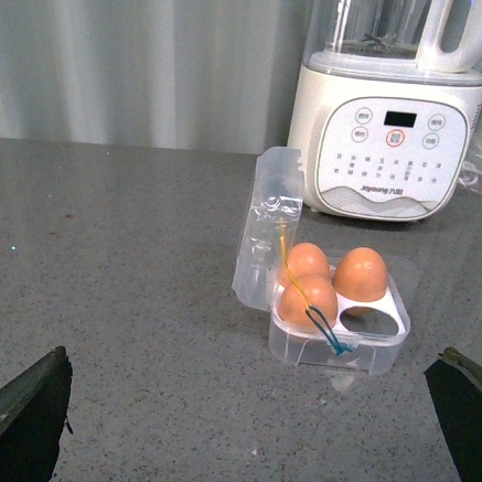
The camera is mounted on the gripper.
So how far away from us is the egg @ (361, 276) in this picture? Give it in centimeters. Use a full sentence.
The egg @ (361, 276) appears at a camera distance of 34.0cm.
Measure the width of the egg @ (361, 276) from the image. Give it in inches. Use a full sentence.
A gripper closing on the egg @ (361, 276) needs an opening of about 1.6in.
